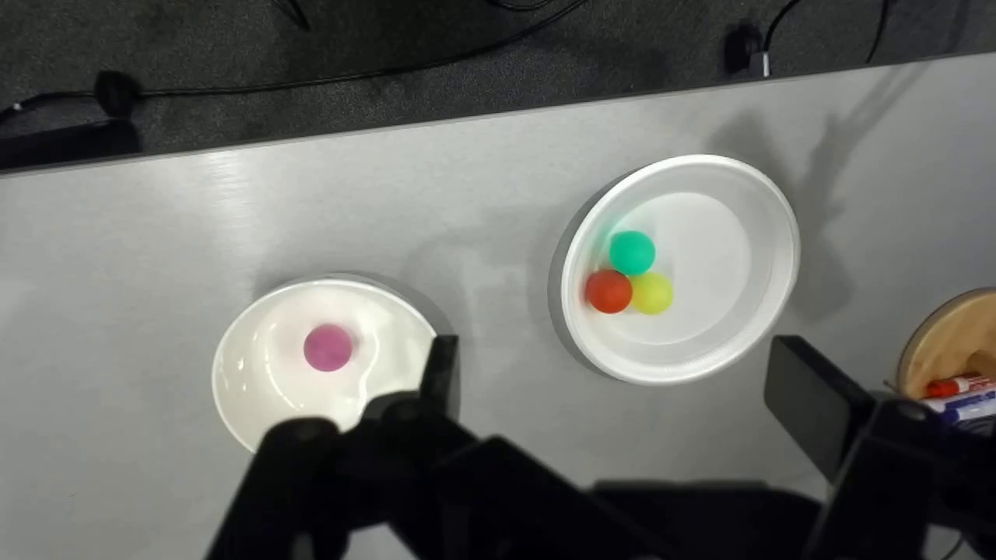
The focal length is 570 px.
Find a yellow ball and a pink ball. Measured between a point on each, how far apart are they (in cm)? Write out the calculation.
Yellow ball: at (652, 292), depth ~ 50.8 cm
Pink ball: at (327, 348), depth ~ 47.1 cm
Offset across the image ~ 28.1 cm
Depth offset = 50.8 - 47.1 = 3.7 cm
Total distance = sqrt(offset across the image**2 + depth offset**2) = sqrt(28.1**2 + 3.7**2) = 28.3 cm
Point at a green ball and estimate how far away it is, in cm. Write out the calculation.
Location: (632, 253)
Edge pixels: (608, 253), (655, 253)
Size in pixels = 655 - 608 = 47 px
Actual size ~ 4.0 cm
Distance from the camera = focal length * actual size / size in pixels = 570 * 4.0 / 47 = 48.5 cm
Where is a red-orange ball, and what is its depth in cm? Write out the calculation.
Location: (609, 291)
Edge pixels: (584, 285), (632, 297)
Size in pixels = sqrt((632 - 584)**2 + (297 - 285)**2) = 49 px
Actual size ~ 4.2 cm
Distance from the camera = focal length * actual size / size in pixels = 570 * 4.2 / 49 = 48.9 cm
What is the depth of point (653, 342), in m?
0.562
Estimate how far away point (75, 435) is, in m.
0.506
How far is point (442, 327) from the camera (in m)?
0.526
